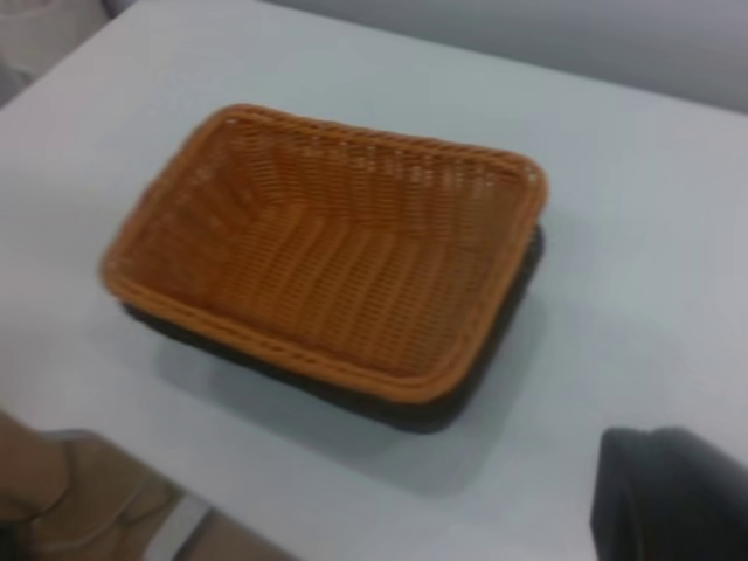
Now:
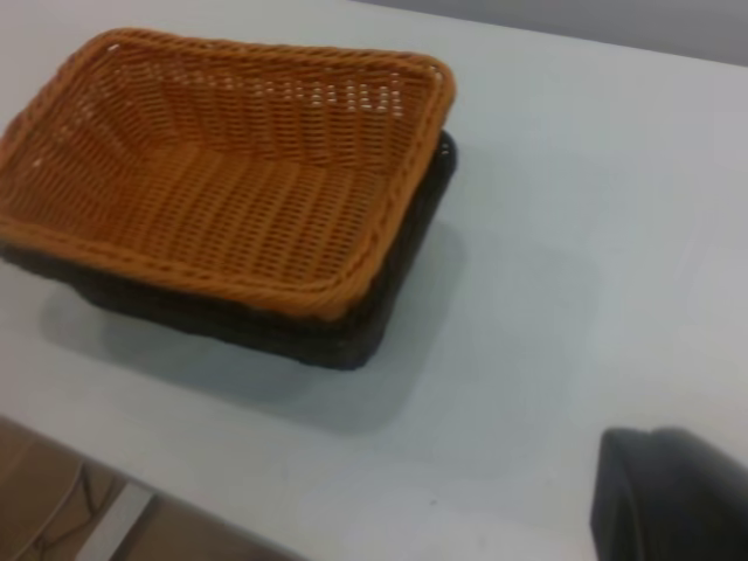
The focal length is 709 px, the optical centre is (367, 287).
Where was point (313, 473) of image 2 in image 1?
[395, 533]
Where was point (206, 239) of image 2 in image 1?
[306, 302]
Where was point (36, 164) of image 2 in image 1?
[160, 229]
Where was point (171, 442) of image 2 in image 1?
[268, 489]
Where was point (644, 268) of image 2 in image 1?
[722, 354]
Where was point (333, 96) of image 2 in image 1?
[431, 180]
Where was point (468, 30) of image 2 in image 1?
[559, 89]
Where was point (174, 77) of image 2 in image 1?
[285, 150]
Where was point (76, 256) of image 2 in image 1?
[200, 330]
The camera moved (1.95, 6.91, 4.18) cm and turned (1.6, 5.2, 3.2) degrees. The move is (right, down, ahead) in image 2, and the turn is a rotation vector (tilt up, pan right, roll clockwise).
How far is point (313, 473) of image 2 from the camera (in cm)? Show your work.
Same point in image 1: (395, 533)
Lens distortion: small
With the camera's turn undone = (395, 533) rotated by (-1.6, -5.2, -3.2) degrees = (345, 555)
Parallax in y = 555 − 473 = 82 px
Pixels from centre = 555 − 287 = 268 px
Depth = (focal length × move down − pixels from centre × move ahead) / parallax = (709 × 6.91 − 268 × 4.18) / 82 = (4899.19 − 1120.24) / 82 = 3778.95 / 82 = 46.1 cm
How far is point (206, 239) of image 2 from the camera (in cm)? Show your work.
Same point in image 1: (306, 302)
Lens distortion: small
With the camera's turn undone = (306, 302) rotated by (-1.6, -5.2, -3.2) degrees = (242, 327)
Parallax in y = 327 − 239 = 88 px
Pixels from centre = 327 − 287 = 40 px
Depth = (focal length × move down − pixels from centre × move ahead) / parallax = (709 × 6.91 − 40 × 4.18) / 88 = (4899.19 − 167.2) / 88 = 4731.99 / 88 = 53.8 cm
